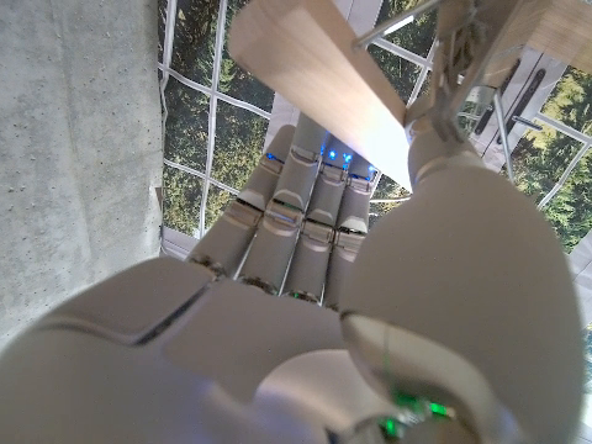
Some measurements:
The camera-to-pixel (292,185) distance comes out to 0.119 m.
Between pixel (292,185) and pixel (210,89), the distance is 0.556 m.
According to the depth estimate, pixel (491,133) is 0.478 m from the camera.
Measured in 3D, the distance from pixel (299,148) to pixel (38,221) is 0.650 m.
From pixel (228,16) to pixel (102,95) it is 0.285 m.
